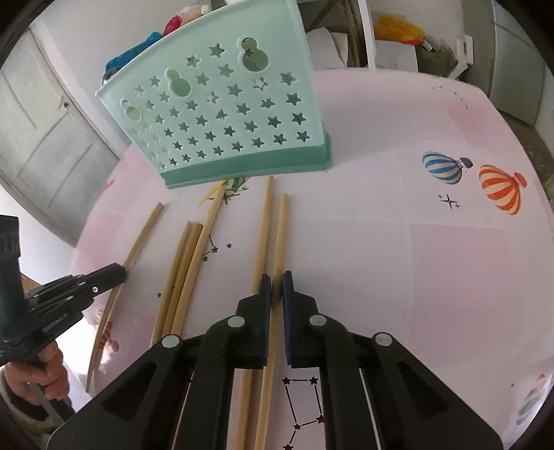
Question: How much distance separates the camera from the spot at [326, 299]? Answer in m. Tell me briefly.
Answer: The depth is 0.119 m.

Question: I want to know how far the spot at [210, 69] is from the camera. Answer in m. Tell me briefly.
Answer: About 0.106 m.

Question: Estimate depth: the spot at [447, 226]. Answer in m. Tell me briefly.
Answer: I'd say 0.115 m.

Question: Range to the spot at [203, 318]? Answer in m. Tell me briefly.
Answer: 0.132 m, roughly.

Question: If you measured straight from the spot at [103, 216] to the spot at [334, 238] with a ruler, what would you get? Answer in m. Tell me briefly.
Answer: Roughly 0.327 m in a straight line.

